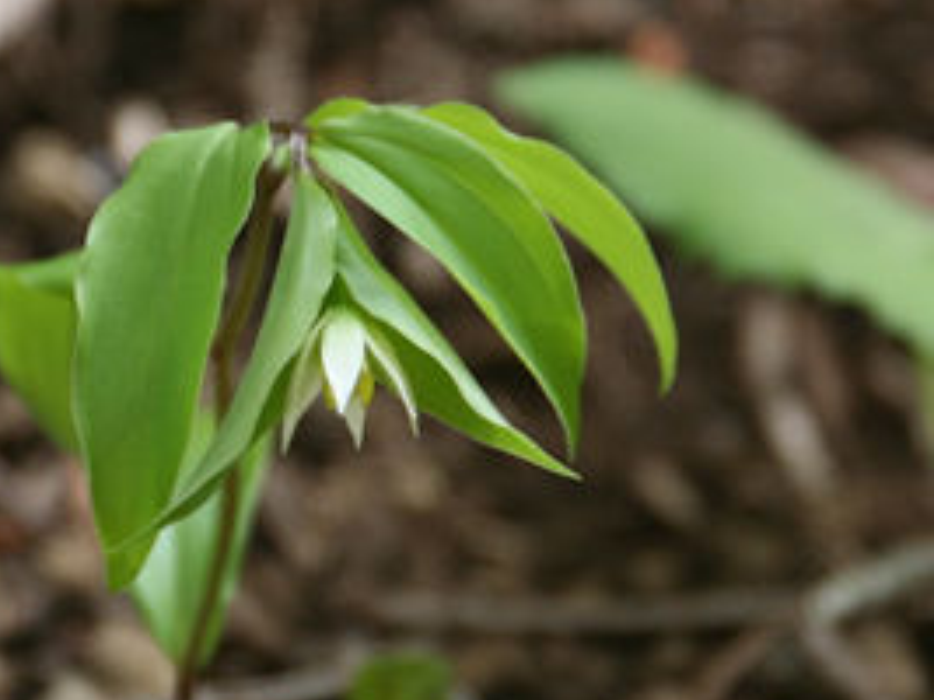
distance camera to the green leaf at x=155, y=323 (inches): 11.3
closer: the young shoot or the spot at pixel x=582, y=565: young shoot
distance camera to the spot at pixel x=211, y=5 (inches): 20.4
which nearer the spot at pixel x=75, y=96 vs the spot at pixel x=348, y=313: spot at pixel x=348, y=313
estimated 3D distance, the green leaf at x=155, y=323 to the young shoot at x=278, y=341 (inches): 0.6
